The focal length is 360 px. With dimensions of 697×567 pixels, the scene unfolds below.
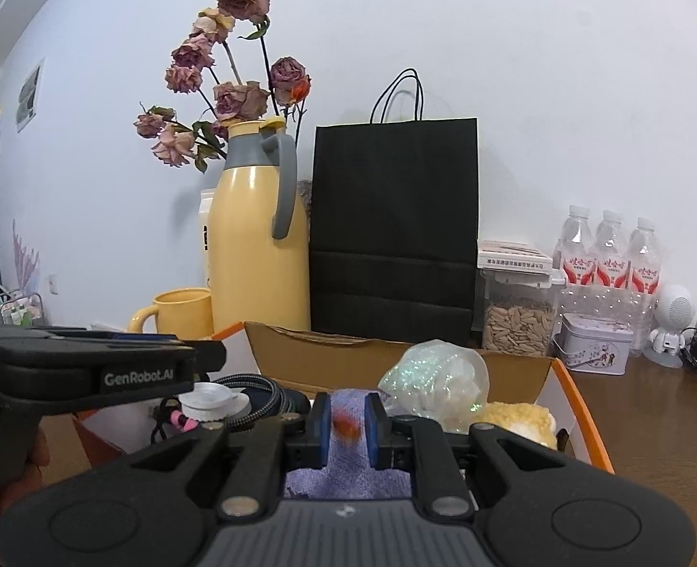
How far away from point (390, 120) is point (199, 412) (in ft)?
1.787

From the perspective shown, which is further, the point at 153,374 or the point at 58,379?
the point at 153,374

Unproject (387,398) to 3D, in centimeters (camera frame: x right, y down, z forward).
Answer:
(2.4, 7.0, 21.1)

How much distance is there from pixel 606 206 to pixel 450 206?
0.287 meters

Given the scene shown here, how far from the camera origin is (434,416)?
0.189 meters

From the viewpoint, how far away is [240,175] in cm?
42.8

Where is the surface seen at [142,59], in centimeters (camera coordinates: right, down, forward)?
(-59.1, -67.2, 76.6)

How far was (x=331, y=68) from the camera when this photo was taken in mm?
596

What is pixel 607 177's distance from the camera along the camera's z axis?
458 millimetres

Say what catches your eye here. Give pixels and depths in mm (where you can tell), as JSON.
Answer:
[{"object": "iridescent plastic bag", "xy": [435, 378], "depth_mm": 192}, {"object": "open orange-edged cardboard box", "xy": [578, 404], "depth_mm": 204}, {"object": "braided cable", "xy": [255, 405]}, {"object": "purple cloth", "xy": [346, 480]}]

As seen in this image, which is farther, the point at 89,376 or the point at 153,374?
the point at 153,374

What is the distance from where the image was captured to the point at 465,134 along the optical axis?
43.2 cm

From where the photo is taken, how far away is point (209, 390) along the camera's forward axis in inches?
9.66

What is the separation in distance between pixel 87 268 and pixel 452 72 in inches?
48.77

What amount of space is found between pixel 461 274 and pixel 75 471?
0.500 metres

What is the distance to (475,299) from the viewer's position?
0.496 metres

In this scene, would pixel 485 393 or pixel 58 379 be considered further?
pixel 485 393

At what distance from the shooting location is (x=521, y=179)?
0.520m
